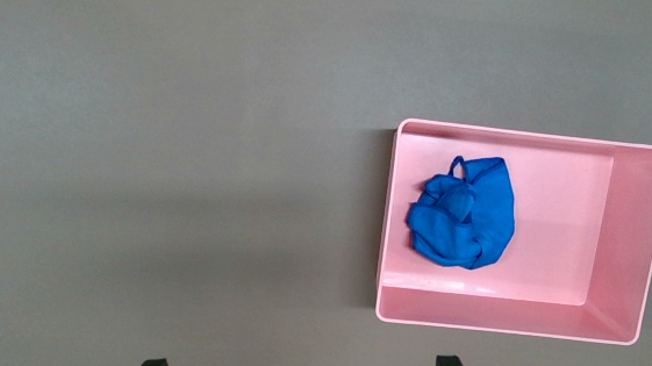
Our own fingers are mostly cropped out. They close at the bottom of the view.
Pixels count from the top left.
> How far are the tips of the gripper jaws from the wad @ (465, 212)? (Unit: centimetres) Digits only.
44.7
